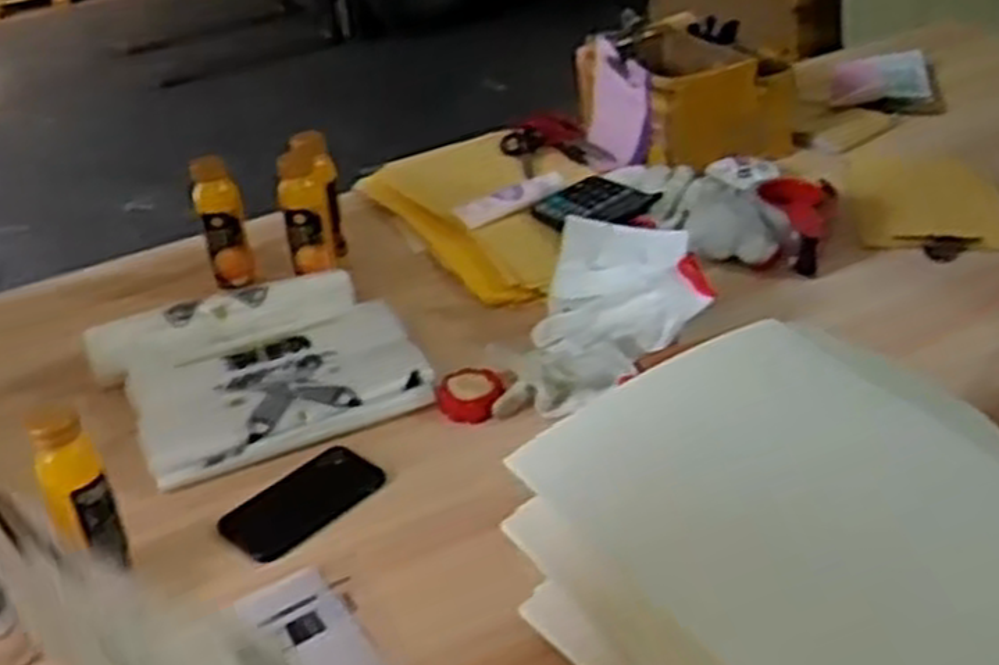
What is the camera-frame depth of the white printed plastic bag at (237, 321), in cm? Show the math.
Edge pixels: (87, 359), (353, 286)
Real size parallel to the image plane ~ 30.6 cm
Apparent size = sqrt((353 - 87)**2 + (359 - 286)**2) = 276 px
Focal length ~ 1080 px
Depth = focal length * real size / apparent size = 1080 * 30.6 / 276 = 119.7 cm
